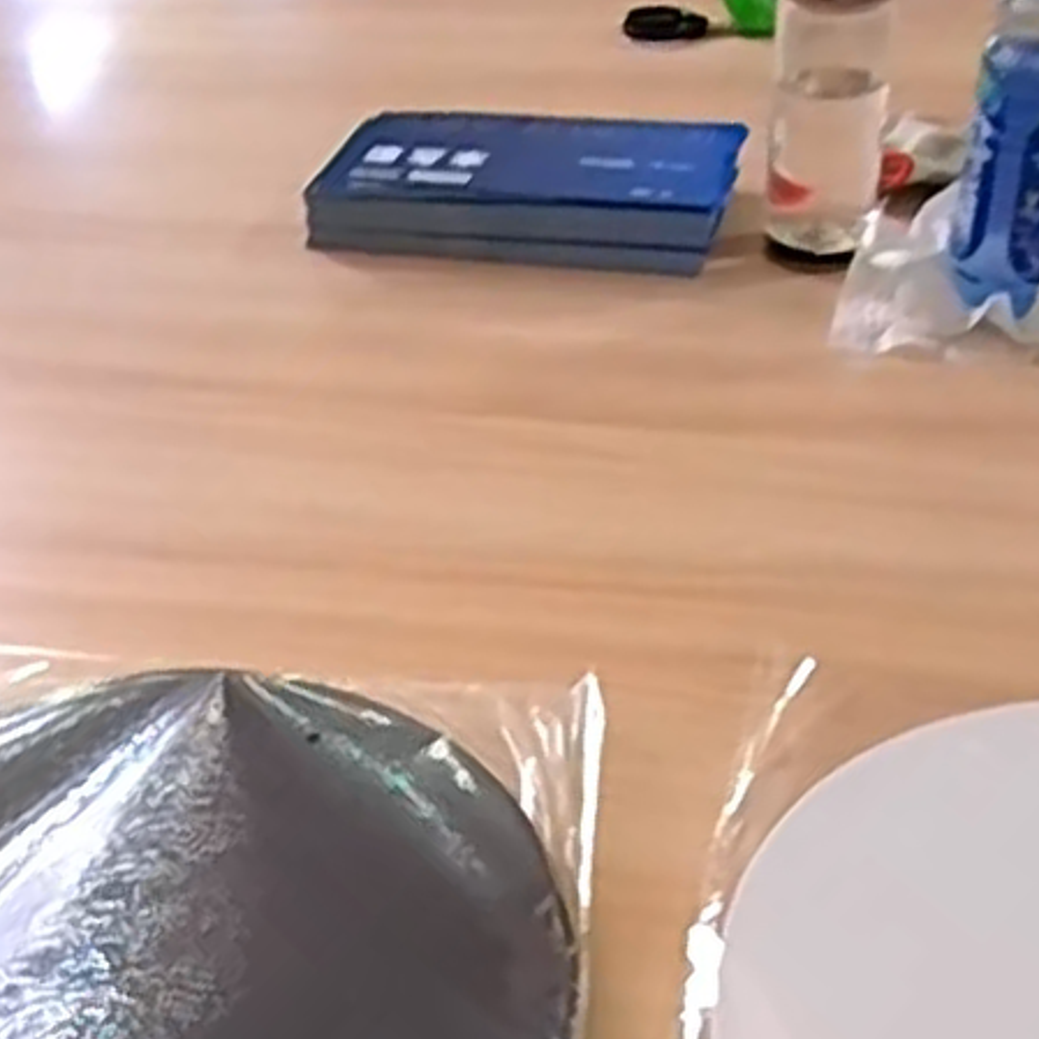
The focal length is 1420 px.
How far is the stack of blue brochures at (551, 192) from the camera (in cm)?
93.6
